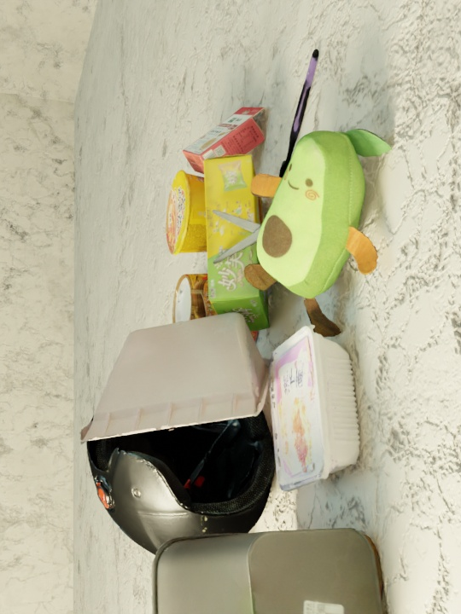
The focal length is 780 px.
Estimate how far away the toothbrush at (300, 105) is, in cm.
106.9
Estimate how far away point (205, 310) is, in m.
1.169
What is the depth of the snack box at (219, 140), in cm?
124.3
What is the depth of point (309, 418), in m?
0.877
